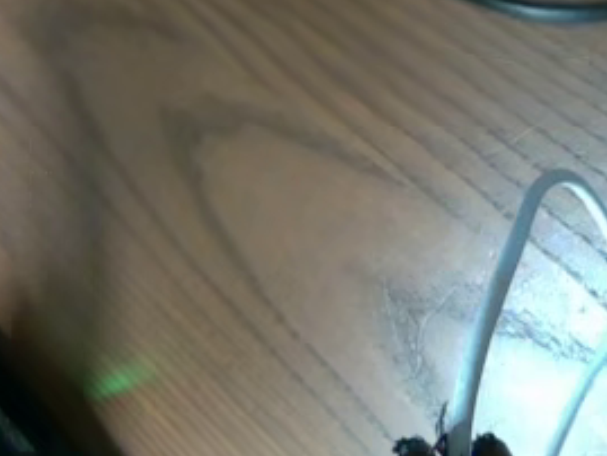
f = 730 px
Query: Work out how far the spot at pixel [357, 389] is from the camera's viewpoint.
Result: Approximately 0.25 metres.
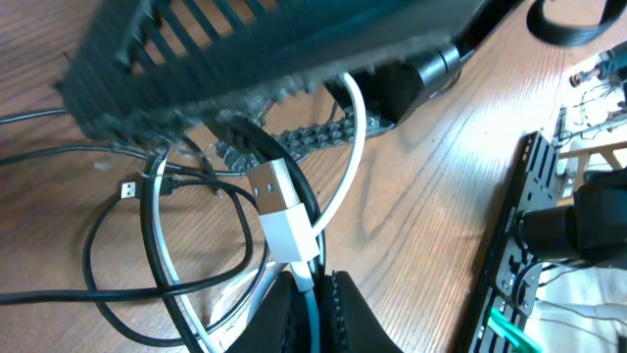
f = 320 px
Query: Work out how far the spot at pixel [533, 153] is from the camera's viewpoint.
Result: Approximately 0.51 metres.
